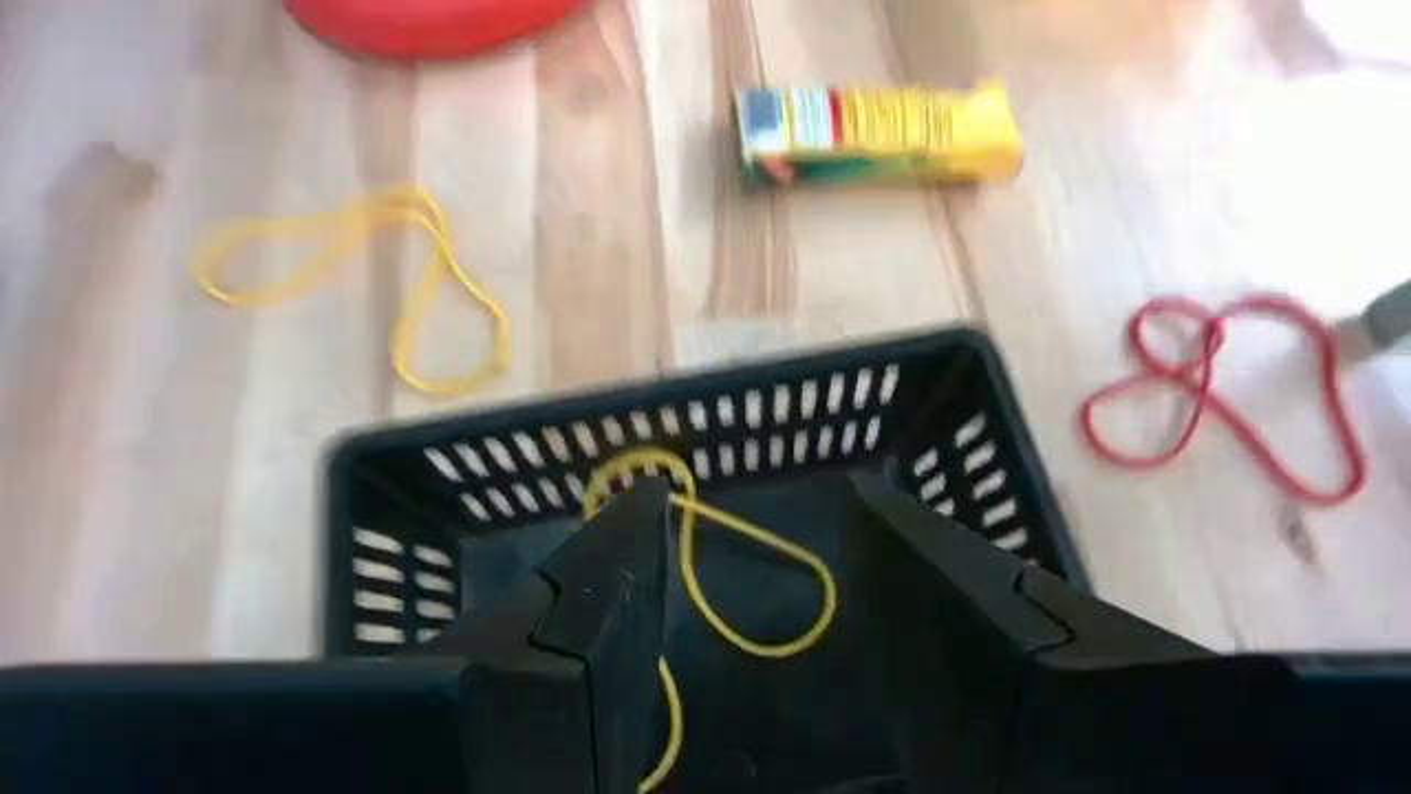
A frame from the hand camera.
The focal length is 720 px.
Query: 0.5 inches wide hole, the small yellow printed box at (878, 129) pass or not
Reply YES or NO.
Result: NO
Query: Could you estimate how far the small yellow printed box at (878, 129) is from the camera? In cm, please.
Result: Close to 23.6 centimeters.
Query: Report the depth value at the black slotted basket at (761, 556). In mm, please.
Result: Depth: 200 millimeters.
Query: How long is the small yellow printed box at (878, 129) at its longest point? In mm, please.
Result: Maybe 94 millimeters.
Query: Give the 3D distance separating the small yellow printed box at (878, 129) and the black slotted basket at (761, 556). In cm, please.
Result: It's about 14.3 centimeters.
